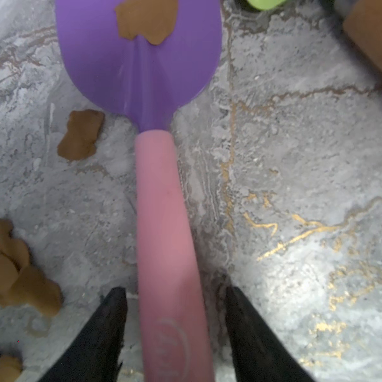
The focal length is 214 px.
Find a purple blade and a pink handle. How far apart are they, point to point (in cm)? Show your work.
Purple blade: at (138, 72), depth ≈ 9.8 cm
Pink handle: at (163, 215), depth ≈ 8.0 cm
Gap across the image ≈ 6.0 cm
Depth gap = 9.8 − 8.0 = 1.8 cm
Straight-line distance = √(gap across the image² + depth gap²) = √(6.0² + 1.8²) = 6.3 cm
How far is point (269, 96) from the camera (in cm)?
9.5
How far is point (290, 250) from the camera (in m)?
0.093
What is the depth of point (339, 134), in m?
0.091
